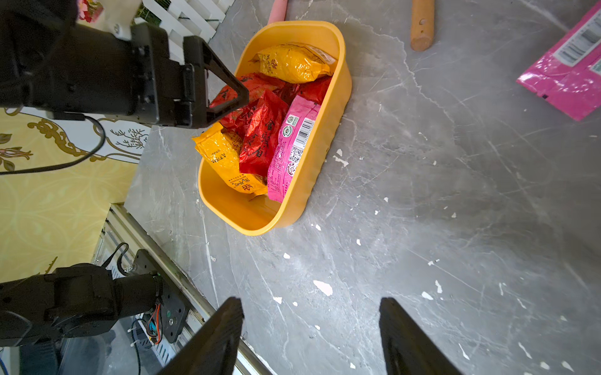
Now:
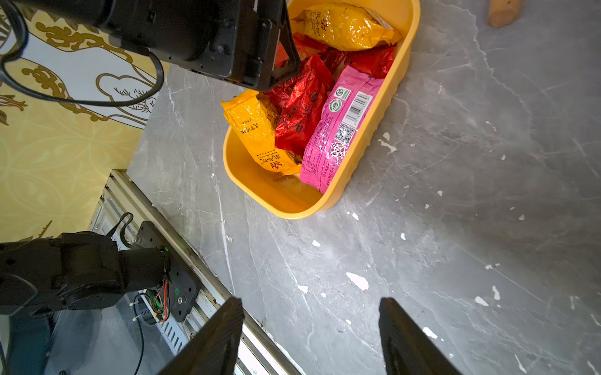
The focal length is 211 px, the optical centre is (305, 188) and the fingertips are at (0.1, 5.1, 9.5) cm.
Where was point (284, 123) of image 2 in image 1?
[245, 150]
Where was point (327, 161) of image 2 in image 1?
[285, 179]
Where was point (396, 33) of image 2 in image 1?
[331, 66]
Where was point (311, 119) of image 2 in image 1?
[271, 144]
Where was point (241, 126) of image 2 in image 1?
[211, 156]
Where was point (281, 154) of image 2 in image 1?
[249, 178]
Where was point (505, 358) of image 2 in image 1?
[451, 348]
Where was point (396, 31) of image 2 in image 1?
[333, 63]
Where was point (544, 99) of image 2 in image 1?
[463, 109]
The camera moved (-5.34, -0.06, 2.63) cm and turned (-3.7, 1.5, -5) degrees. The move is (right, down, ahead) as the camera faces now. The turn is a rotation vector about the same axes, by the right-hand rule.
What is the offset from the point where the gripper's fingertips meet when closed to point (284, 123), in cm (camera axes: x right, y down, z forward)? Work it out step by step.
In image 1: (245, 150)
Lens distortion: small
Corrected for the turn = (245, 150) rotated by (3.7, -1.5, 5) degrees = (242, 130)
Parallax in x = 242 − 284 = -42 px
Pixels from centre = 242 − 305 = -63 px
Depth = (focal length × move right − pixels from centre × move ahead) ÷ parallax = (211 × (-5.34) − (-63) × 2.63) ÷ (-42) = (-1126.74 − (-165.69)) ÷ (-42) = -961.05 ÷ (-42) = 22.9 cm
Right of the camera ≈ -2.2 cm
Down from the camera ≈ -6.6 cm
Offset = (right, down, depth) − fingertips = (-2.2, -6.6, 22.9) − (0.1, 5.1, 9.5) = (-2.3, -11.7, 13.4) cm
Is that point where the fingertips would close? no
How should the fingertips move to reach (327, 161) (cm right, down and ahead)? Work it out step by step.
In image 1: (285, 179)
Lens distortion: small
Corrected for the turn = (285, 179) rotated by (3.7, -1.5, 5) degrees = (281, 163)
Parallax in x = 281 − 327 = -46 px
Pixels from centre = 281 − 305 = -24 px
Depth = (focal length × move right − pixels from centre × move ahead) ÷ parallax = (211 × (-5.34) − (-24) × 2.63) ÷ (-46) = (-1126.74 − (-63.12)) ÷ (-46) = -1063.62 ÷ (-46) = 23.1 cm
Right of the camera ≈ 2.5 cm
Down from the camera ≈ -2.8 cm
Offset = (right, down, depth) − fingertips = (2.5, -2.8, 23.1) − (0.1, 5.1, 9.5) = (2.4, -7.9, 13.6) cm
Is that point where the fingertips would close? no
